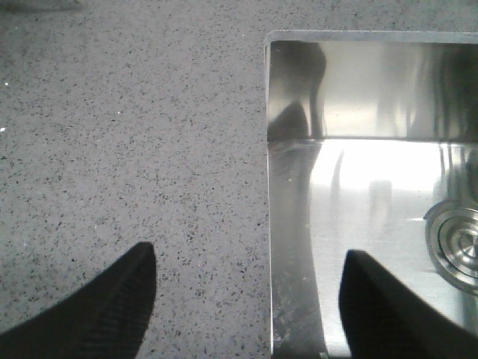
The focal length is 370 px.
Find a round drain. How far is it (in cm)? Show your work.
Pixel: (452, 229)
Edges: (452, 208), (452, 283)
Apparent size = 283 - 208 = 75 px
True size ≈ 10.6 cm
Distance = focal length × true size / apparent size = 370 × 10.6 / 75 = 52.3 cm
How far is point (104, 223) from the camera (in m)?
0.292
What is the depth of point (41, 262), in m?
0.278
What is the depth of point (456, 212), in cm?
51.9
